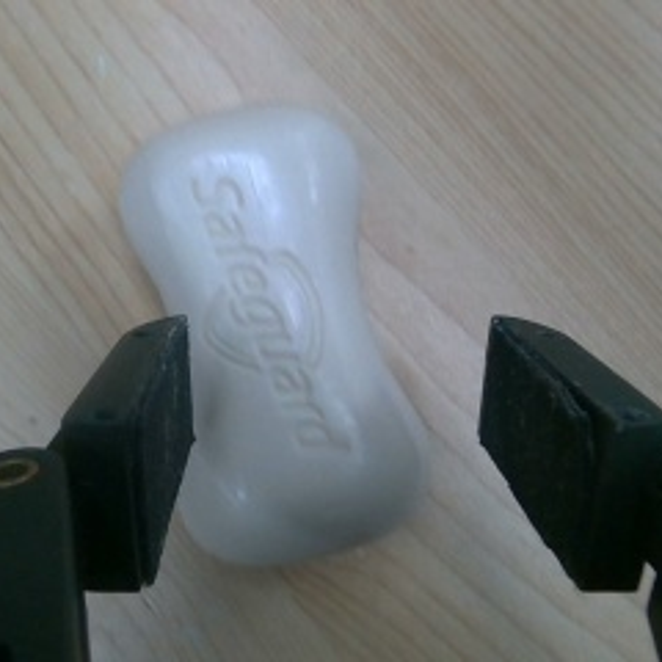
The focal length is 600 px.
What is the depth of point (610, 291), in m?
0.142
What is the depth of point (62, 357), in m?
0.142
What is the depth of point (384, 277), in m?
0.143
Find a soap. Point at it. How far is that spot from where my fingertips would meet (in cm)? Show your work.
Where the fingertips would meet: at (338, 365), depth: about 11.2 cm
Soap: at (282, 332), depth: about 11.2 cm
Ahead = object depth - fingertip depth = 11.2 - 11.2 = 0.0 cm
Right of the fingertips: about -1.0 cm
Down from the fingertips: about -0.6 cm
Total distance = sqrt(ahead^2 + right^2 + down^2) = sqrt(0.0^2 + (-1.0)^2 + (-0.6)^2) = 1.2 cm
